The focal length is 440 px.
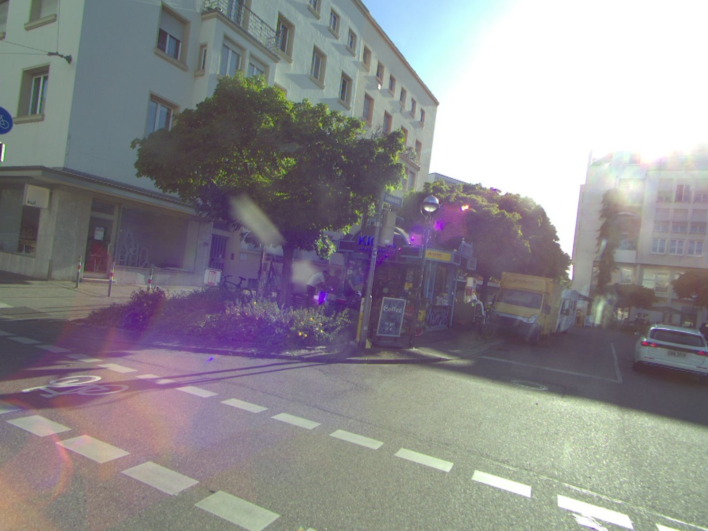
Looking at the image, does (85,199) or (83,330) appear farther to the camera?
(85,199)

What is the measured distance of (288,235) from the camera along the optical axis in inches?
378

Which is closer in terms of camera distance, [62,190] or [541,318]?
[62,190]

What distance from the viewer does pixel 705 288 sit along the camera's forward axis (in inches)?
1160

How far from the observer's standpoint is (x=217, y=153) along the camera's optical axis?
9360 millimetres

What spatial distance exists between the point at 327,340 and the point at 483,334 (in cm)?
800

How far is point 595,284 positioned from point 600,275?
131cm

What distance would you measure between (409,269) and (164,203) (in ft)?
29.8

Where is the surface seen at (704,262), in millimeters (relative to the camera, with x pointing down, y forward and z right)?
(-235, 40605, 32596)

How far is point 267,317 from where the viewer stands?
353 inches

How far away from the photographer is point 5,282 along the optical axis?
1235cm

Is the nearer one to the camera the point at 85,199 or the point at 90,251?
the point at 85,199

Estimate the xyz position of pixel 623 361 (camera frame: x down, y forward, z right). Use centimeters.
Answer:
(330, 1550, 963)

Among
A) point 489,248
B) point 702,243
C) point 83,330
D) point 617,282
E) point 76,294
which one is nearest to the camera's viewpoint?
point 83,330

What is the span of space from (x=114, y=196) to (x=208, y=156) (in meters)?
7.18

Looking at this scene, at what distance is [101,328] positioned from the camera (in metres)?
8.10

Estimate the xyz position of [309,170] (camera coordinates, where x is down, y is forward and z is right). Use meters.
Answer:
(-1.78, 8.55, -0.86)

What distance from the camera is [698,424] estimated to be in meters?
7.14

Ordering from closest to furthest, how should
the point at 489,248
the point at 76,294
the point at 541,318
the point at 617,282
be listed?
the point at 76,294 → the point at 541,318 → the point at 489,248 → the point at 617,282

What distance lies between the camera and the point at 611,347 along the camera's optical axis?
20.8 metres

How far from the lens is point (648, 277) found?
44.6 meters

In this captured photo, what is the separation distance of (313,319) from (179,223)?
1324 cm

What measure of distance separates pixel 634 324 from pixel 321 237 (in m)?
40.7
